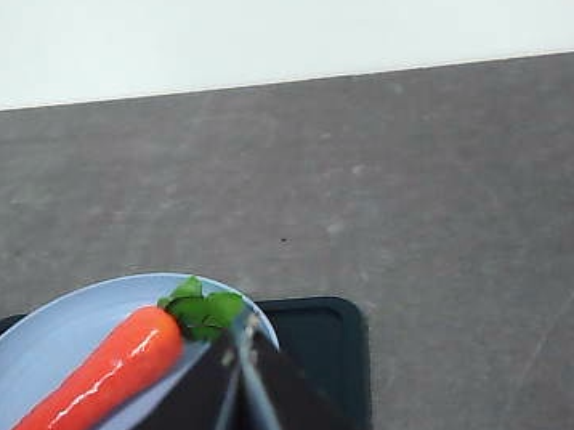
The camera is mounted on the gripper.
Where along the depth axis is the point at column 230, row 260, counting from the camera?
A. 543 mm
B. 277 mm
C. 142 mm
A. 543 mm
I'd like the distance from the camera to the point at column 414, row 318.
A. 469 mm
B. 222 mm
A. 469 mm
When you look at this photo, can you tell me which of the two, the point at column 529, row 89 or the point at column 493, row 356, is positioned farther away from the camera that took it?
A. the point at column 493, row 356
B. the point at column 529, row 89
B. the point at column 529, row 89
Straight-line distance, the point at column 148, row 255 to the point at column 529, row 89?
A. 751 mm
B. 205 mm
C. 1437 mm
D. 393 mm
D. 393 mm
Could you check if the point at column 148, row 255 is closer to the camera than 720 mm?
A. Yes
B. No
A. Yes
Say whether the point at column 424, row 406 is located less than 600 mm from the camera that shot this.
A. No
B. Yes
B. Yes
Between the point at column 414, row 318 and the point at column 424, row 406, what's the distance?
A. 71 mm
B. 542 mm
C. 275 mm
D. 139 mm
A. 71 mm
